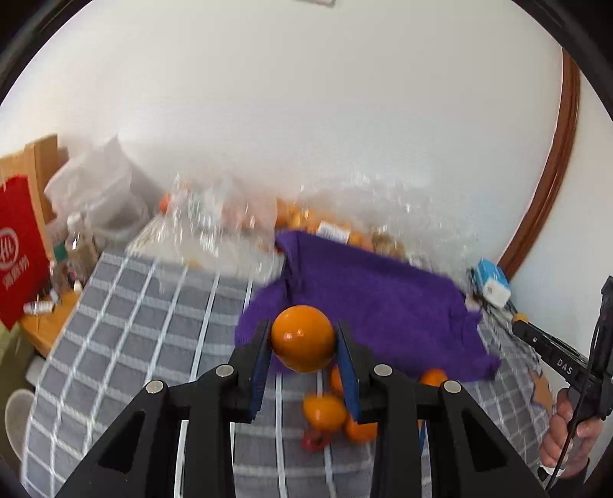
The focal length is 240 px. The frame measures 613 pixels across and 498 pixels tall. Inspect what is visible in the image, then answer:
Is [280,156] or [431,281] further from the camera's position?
[280,156]

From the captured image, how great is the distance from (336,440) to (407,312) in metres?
0.231

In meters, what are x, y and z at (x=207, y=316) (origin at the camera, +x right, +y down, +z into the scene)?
(-0.105, 0.056, 0.243)

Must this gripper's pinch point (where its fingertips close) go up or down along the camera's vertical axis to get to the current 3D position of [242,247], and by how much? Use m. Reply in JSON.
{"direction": "up", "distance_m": 0.060}

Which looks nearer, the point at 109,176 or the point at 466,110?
the point at 109,176

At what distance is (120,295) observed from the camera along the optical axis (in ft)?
0.696

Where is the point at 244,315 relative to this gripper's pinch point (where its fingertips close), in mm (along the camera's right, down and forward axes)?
(-55, 12, 83)

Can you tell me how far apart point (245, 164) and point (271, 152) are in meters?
0.062

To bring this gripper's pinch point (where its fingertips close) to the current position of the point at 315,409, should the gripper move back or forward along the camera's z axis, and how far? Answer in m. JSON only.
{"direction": "forward", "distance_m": 0.047}

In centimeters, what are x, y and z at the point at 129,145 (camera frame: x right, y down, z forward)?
(-41.4, -28.7, 39.3)

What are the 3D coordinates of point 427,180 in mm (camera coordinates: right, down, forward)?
(287, -197, 464)

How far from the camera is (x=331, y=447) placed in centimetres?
16.5

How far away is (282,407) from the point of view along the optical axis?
0.624 ft

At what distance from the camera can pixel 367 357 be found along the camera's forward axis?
85 millimetres

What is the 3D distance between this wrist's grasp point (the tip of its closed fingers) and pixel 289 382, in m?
0.116

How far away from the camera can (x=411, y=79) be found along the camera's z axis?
0.332m

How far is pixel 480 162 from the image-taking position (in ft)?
1.392

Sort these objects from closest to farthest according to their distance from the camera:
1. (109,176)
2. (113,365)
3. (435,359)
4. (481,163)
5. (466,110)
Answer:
(113,365), (435,359), (109,176), (466,110), (481,163)

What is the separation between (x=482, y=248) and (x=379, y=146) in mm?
455

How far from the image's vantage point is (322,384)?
0.219 metres

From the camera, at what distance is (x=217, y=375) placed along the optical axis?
7.2 centimetres

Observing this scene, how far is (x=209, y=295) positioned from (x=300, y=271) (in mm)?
132

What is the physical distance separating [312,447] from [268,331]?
13.2cm

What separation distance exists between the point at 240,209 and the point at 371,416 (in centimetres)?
33.1

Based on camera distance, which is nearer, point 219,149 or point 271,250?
point 271,250

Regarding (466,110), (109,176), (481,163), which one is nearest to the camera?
(109,176)

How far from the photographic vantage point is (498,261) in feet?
1.952
